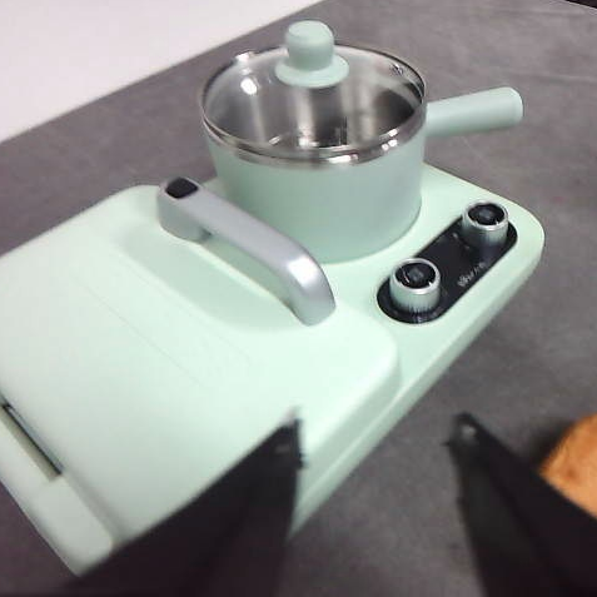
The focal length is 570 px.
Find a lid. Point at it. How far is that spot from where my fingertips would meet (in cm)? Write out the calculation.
Where the fingertips would meet: pixel (383, 433), depth ≈ 12.3 cm
Lid: pixel (312, 102), depth ≈ 38.2 cm
Forward = object depth - fingertip depth = 38.2 - 12.3 = 25.9 cm
Right of the fingertips ≈ -4.6 cm
Down from the fingertips ≈ -16.0 cm
Straight-line distance = sqrt(forward^2 + right^2 + down^2) = sqrt(25.9^2 + (-4.6)^2 + (-16.0)^2) = 30.8 cm
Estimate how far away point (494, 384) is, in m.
0.403
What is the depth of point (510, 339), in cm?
43.1
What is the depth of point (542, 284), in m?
0.470
